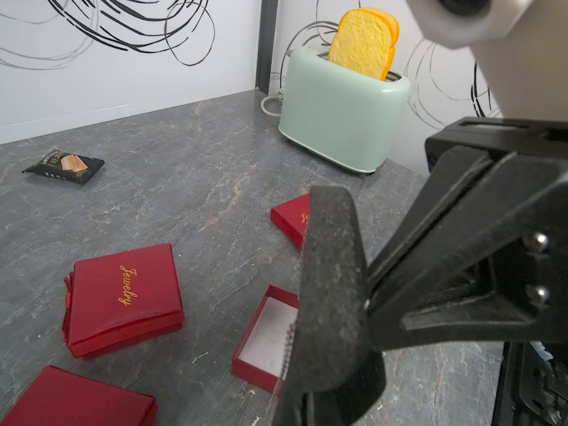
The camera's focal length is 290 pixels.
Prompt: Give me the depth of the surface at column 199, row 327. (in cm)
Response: 29.8

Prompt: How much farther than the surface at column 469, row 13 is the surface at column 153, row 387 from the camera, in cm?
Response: 17.2

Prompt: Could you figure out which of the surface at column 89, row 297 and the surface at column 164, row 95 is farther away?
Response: surface at column 164, row 95

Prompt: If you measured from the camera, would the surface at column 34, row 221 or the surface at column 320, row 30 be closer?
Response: surface at column 34, row 221

